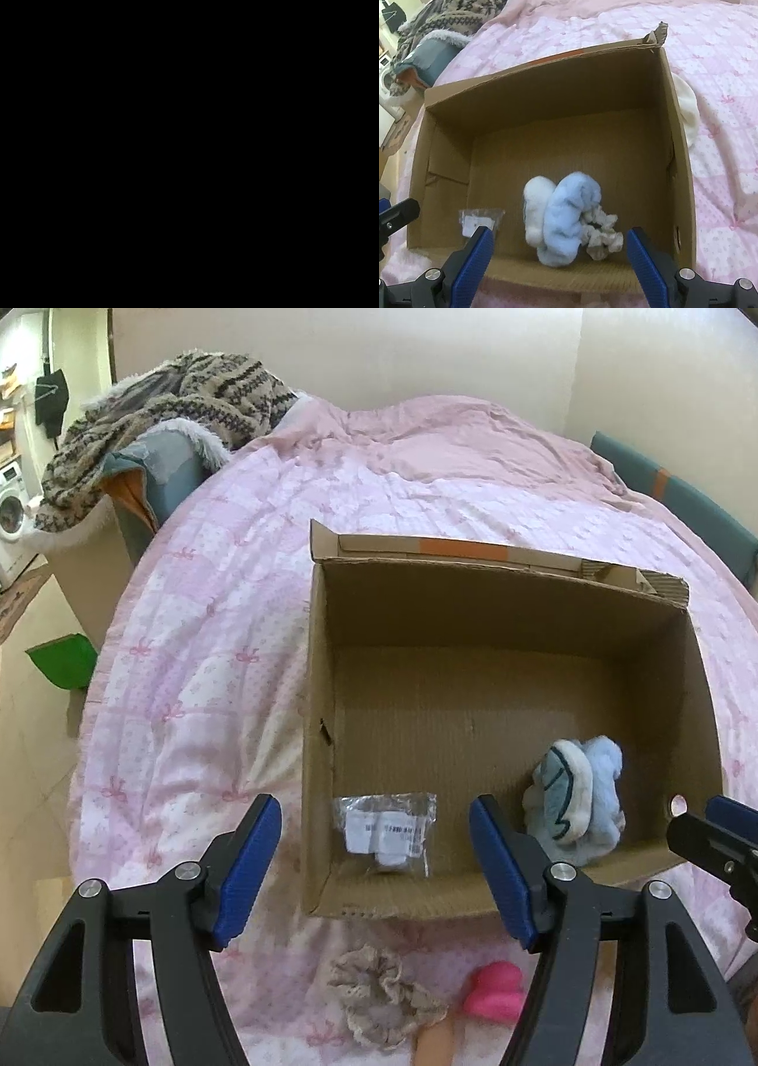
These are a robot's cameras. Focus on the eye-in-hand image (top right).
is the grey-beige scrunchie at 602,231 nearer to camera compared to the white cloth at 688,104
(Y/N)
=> Y
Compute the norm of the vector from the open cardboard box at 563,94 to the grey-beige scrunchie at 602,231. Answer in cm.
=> 14.9 cm
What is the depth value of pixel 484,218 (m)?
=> 0.271 m
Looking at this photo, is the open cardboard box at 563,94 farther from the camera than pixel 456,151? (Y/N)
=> N
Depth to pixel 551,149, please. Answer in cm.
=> 27.7 cm
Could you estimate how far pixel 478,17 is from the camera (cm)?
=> 65.2 cm
